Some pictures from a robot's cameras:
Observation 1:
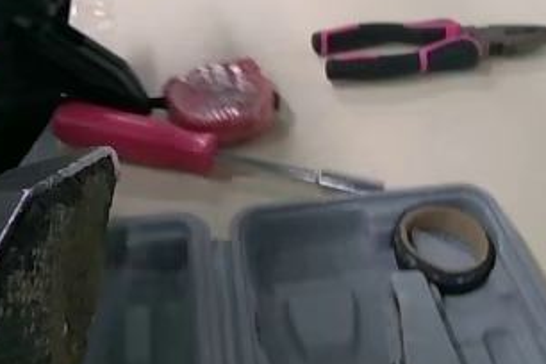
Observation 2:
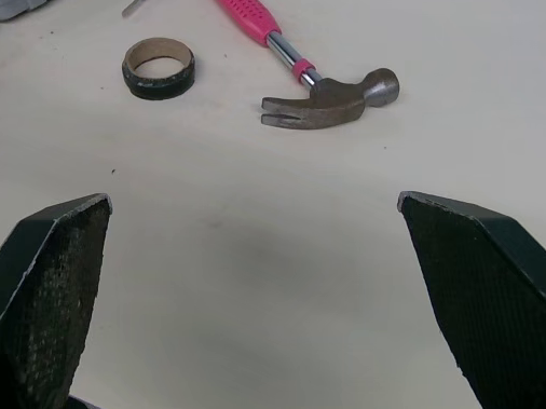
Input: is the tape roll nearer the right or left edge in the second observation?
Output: left
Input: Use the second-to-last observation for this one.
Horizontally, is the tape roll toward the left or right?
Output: right
